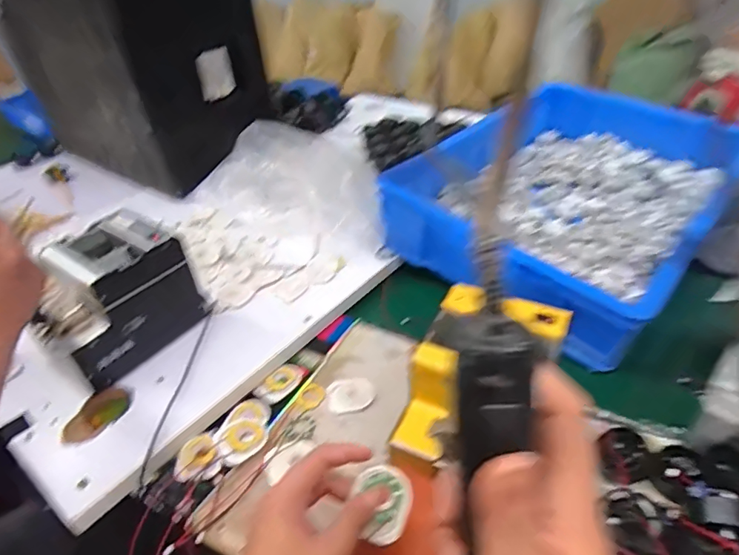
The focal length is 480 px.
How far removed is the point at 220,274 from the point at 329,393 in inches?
11.15

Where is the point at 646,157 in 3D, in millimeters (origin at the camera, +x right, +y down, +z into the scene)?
(549, -236, 979)

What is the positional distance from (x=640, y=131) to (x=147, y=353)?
40.11 inches

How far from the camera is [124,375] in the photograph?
1.982 feet

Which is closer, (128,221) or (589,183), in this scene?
(128,221)

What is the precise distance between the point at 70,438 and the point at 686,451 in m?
0.673

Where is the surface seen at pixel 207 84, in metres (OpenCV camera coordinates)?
(-0.317, -0.374, 0.942)

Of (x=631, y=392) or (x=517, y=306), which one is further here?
(x=631, y=392)

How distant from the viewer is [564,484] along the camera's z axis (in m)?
0.214

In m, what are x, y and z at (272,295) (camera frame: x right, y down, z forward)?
(-0.149, 0.028, 0.727)

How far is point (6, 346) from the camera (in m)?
0.474

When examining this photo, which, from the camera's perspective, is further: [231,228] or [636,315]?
[231,228]

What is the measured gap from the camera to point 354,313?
0.727 m

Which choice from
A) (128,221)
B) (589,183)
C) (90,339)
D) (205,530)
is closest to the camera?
(205,530)

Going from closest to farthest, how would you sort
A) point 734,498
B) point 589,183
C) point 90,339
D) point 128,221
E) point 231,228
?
point 734,498 → point 90,339 → point 128,221 → point 231,228 → point 589,183

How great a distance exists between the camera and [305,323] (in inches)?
26.74

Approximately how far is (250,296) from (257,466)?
0.276 metres

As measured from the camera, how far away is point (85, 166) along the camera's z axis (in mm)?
1080

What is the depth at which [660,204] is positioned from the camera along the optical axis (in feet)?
2.871

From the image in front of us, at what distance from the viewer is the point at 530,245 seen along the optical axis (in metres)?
0.709

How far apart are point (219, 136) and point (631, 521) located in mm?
972

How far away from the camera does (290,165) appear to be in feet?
2.656

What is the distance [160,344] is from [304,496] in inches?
14.40
